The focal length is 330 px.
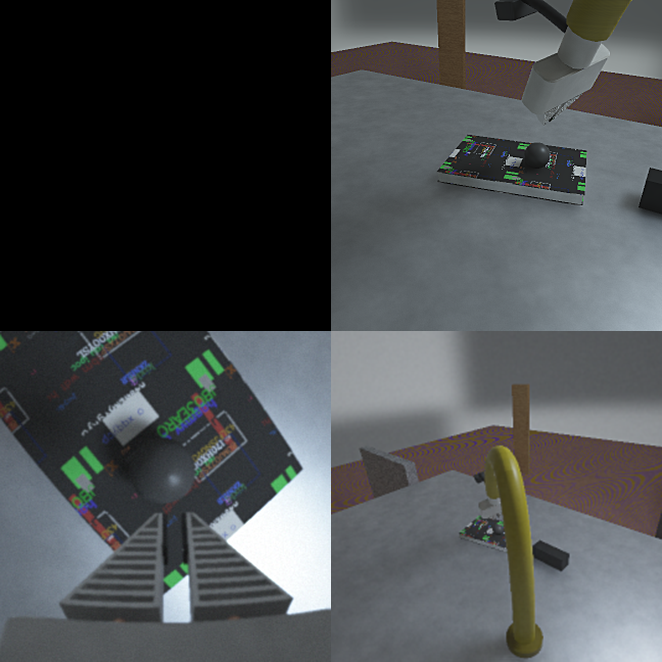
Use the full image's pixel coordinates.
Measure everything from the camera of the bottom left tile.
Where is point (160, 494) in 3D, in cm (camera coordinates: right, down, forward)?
(-0.3, -0.1, 19.6)

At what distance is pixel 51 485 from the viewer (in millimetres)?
238

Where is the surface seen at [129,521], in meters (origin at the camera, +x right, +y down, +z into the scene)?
(-0.026, 0.018, 0.235)

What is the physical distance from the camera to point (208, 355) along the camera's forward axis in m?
0.222

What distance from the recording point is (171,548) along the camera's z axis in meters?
0.245

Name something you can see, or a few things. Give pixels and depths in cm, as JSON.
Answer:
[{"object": "book", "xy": [126, 392], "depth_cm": 21.7}, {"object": "ball", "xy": [163, 470], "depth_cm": 18.9}]

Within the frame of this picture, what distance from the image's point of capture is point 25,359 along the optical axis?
0.199 meters

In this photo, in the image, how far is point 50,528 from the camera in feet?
0.802

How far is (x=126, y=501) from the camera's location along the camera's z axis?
0.761 feet

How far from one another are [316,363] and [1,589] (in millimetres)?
343

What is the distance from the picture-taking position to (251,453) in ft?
0.797

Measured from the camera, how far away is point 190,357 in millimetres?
220
